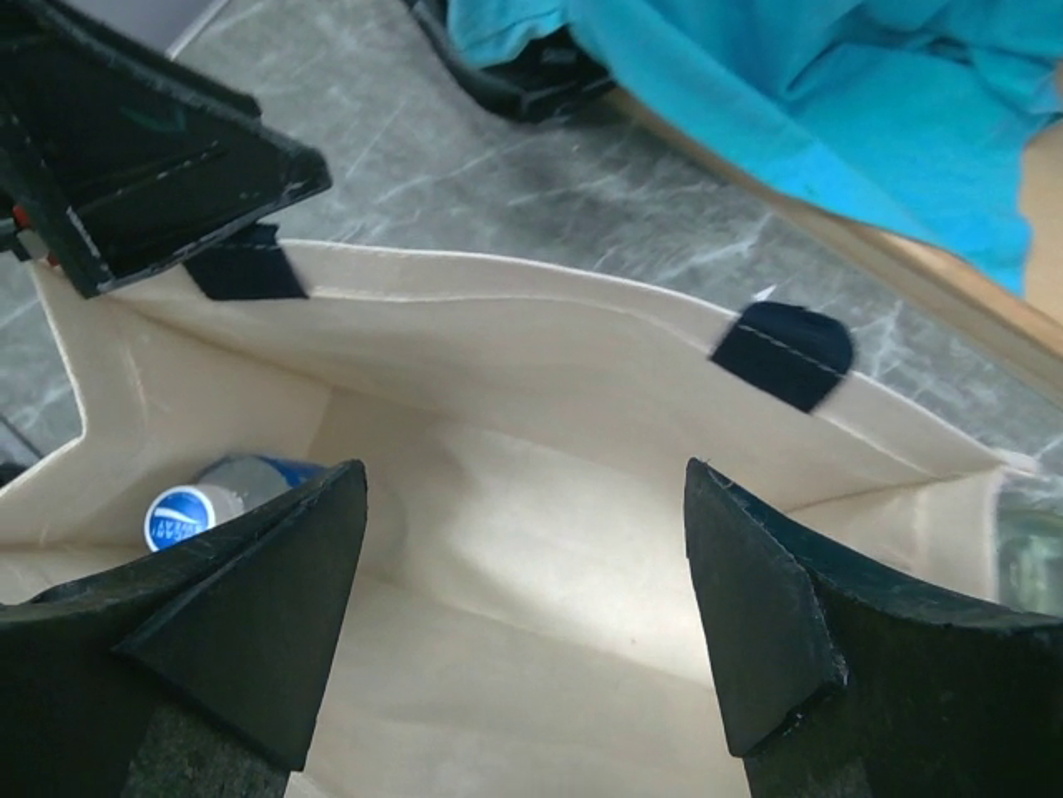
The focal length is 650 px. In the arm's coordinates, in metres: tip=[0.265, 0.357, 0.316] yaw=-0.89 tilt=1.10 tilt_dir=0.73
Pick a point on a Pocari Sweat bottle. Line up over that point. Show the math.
Pocari Sweat bottle: pixel (238, 482)
Spot straight below the gripper: (585, 520)
Gap right in the image: about -0.143 m
Gap up in the image: about 0.010 m
Image right, in the arm's axes = (cos(yaw), sin(yaw)) = (cos(-0.89), sin(-0.89)) = (0.629, -0.777)
Image up, in the arm's axes = (-sin(yaw), cos(yaw)) = (0.777, 0.629)
Move = gap right * image right + gap up * image up = -0.143 * (0.629, -0.777) + 0.010 * (0.777, 0.629) = (-0.082, 0.117) m
Target = tip + move = (0.265, 0.357) + (-0.082, 0.117) = (0.183, 0.474) m
Length of the move = sqrt((-0.082)^2 + 0.117^2) = 0.143 m
Lined up before moving (within 0.02 m)? 0.143 >= 0.02, so no
